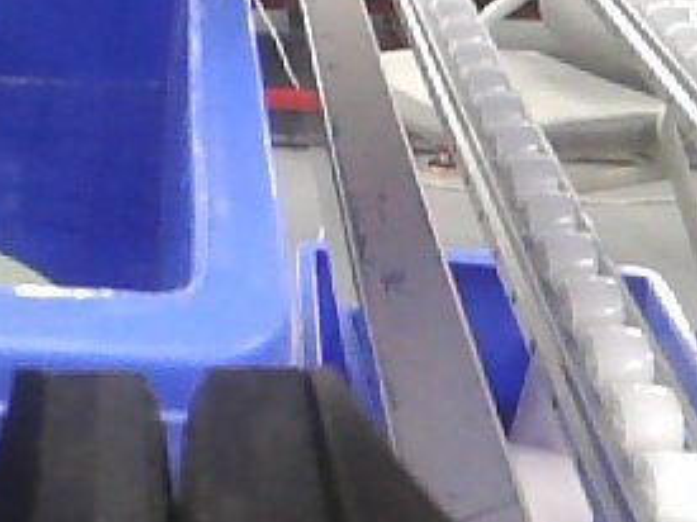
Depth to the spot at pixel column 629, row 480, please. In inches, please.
19.3 in

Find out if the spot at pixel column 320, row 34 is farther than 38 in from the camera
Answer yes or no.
no

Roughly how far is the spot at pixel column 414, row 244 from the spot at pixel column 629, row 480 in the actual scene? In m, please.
0.121 m

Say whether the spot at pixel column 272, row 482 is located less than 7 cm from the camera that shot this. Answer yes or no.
no

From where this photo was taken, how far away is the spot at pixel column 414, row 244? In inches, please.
21.1 in

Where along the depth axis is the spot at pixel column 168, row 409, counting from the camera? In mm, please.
207 mm

